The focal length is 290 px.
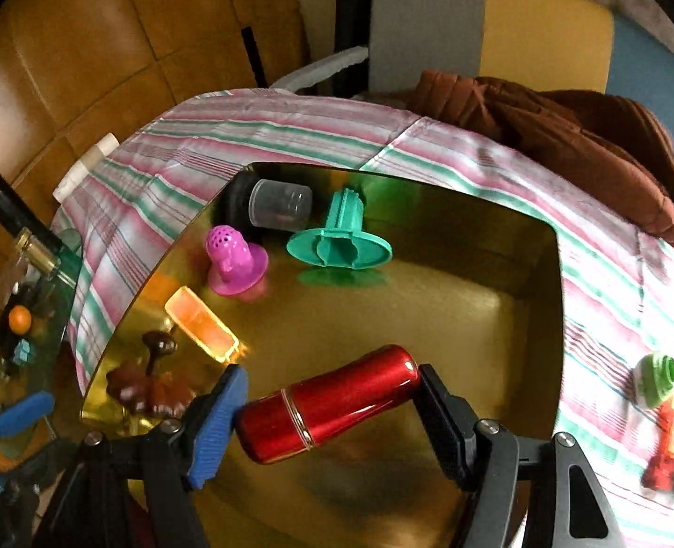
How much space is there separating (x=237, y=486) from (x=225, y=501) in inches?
0.64

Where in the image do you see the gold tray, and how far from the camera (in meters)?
(448, 319), 0.197 meters

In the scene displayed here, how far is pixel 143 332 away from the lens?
0.190 m

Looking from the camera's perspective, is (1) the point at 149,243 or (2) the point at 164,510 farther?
(1) the point at 149,243

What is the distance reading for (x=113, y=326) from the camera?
23.4 cm

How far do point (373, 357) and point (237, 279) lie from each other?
155mm

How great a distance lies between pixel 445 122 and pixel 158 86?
3.013 ft

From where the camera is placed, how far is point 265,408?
0.300 ft

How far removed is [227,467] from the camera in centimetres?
15.6

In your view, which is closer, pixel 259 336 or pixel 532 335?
pixel 532 335

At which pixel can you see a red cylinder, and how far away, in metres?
(329, 404), 0.092 metres

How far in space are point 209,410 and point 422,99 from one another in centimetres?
44.6

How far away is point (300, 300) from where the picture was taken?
22.2 centimetres

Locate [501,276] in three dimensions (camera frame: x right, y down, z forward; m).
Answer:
(0.134, 0.000, 0.208)

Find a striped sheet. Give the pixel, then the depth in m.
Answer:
(284, 123), 0.410 m

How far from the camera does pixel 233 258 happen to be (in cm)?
21.4

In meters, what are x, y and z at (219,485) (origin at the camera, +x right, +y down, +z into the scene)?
(-0.082, 0.146, 0.148)

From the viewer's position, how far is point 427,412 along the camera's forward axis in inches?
3.69

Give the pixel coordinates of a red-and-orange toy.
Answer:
(665, 450)

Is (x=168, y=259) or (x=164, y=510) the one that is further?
(x=168, y=259)

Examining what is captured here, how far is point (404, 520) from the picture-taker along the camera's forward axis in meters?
0.124
